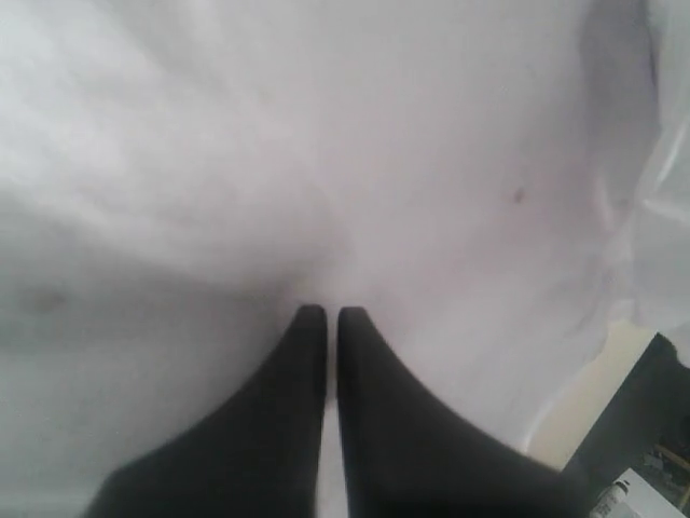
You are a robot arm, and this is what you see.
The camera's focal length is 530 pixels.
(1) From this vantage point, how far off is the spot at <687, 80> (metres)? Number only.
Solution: 0.205
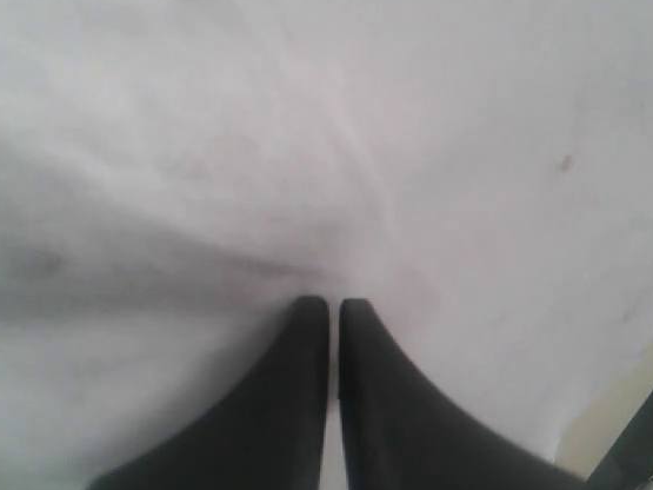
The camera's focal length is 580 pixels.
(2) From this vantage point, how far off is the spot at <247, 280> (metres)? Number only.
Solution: 0.110
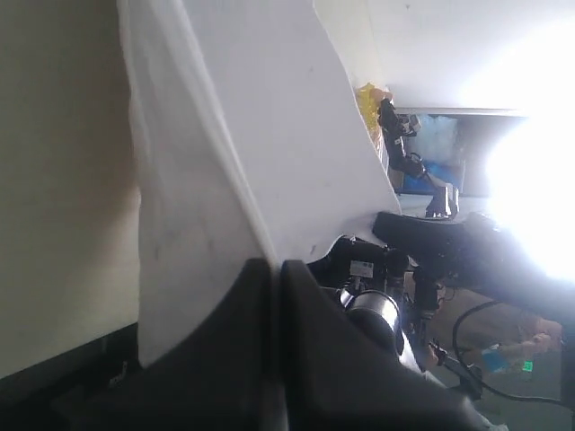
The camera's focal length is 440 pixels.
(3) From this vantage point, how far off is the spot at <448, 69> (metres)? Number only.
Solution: 1.753
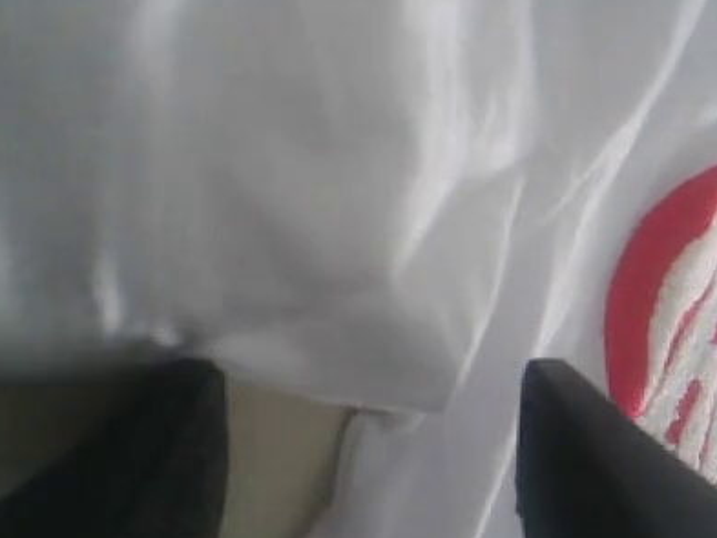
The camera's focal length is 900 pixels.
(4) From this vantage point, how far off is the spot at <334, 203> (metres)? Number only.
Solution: 0.107
